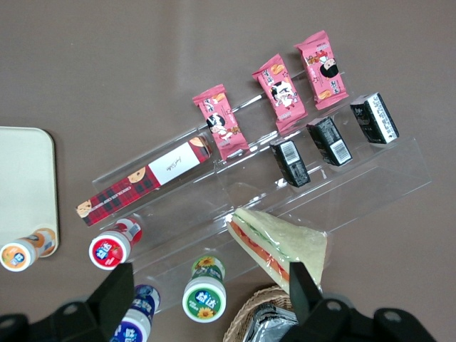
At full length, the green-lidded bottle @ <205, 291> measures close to 93 mm.
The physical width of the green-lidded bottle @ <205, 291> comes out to 51 mm.
